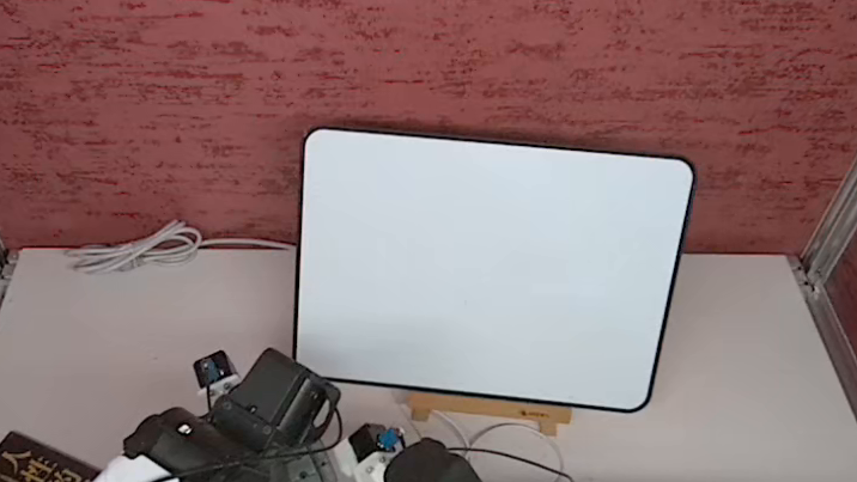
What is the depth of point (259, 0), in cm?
96.5
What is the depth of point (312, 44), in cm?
101.1
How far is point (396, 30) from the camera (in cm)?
99.5
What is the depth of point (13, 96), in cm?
106.7
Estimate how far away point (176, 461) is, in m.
0.566
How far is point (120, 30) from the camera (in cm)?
99.7
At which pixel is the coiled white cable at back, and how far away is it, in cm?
(92, 258), 119.3 cm
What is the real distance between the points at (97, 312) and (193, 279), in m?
0.139
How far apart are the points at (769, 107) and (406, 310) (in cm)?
53.3
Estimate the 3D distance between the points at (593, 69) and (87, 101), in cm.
61.7
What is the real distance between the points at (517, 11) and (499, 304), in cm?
33.2
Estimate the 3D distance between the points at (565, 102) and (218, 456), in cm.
71.2
